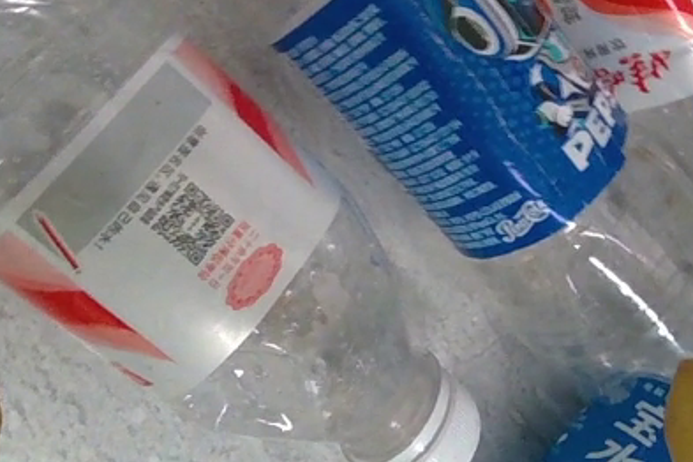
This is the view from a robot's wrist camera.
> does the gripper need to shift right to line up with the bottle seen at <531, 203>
Yes.
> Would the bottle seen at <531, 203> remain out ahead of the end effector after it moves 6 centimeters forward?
Yes.
